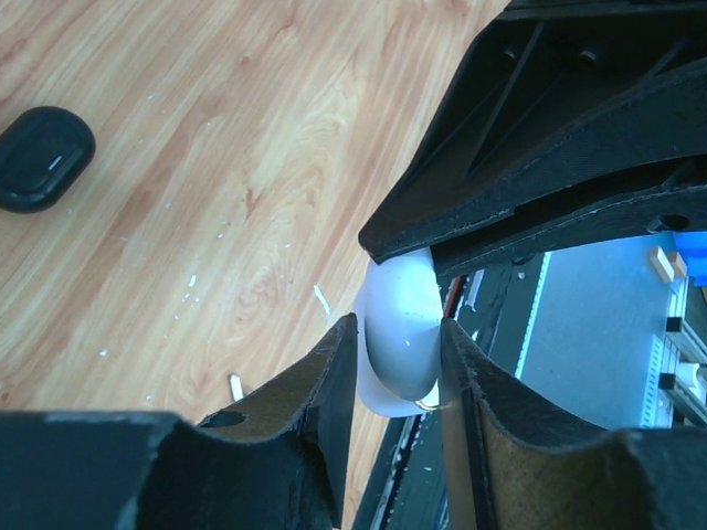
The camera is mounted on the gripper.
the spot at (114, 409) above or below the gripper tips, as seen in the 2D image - Below.
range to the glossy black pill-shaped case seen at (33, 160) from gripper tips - 24.2 centimetres.
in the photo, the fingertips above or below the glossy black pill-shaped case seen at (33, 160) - Below.
